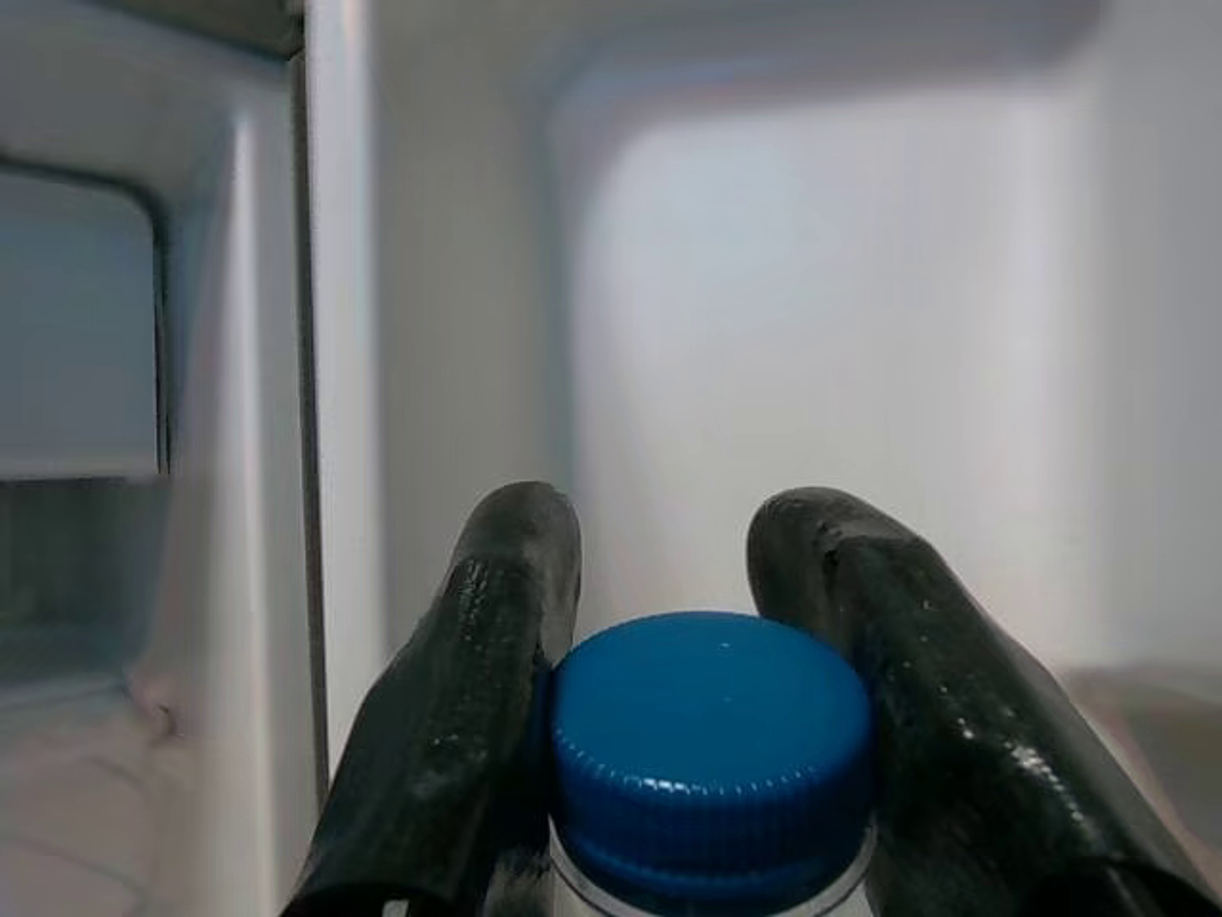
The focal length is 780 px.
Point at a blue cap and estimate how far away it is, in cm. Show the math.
Pixel: (713, 763)
Edges: (554, 764), (871, 764)
Apparent size = 871 - 554 = 317 px
Actual size ≈ 2.5 cm
Depth = focal length × actual size / apparent size = 780 × 2.5 / 317 = 6.2 cm
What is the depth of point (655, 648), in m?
0.069
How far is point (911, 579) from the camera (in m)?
0.071
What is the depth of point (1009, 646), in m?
0.065
